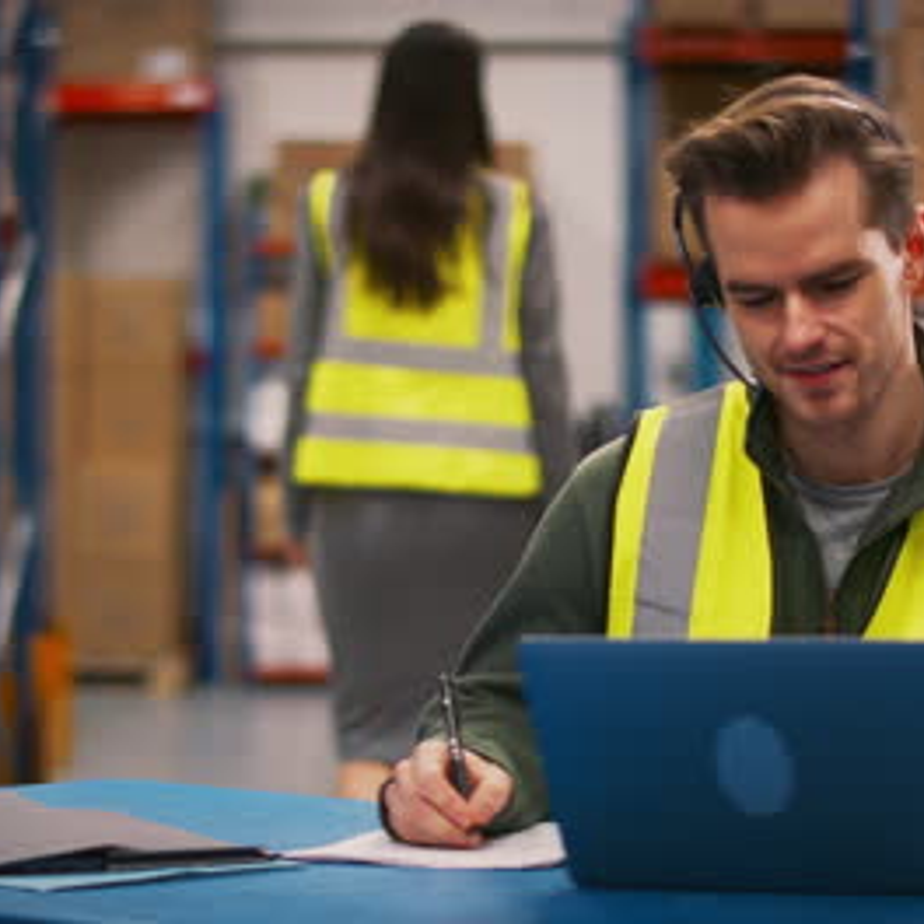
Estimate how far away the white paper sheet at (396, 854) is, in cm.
158.9
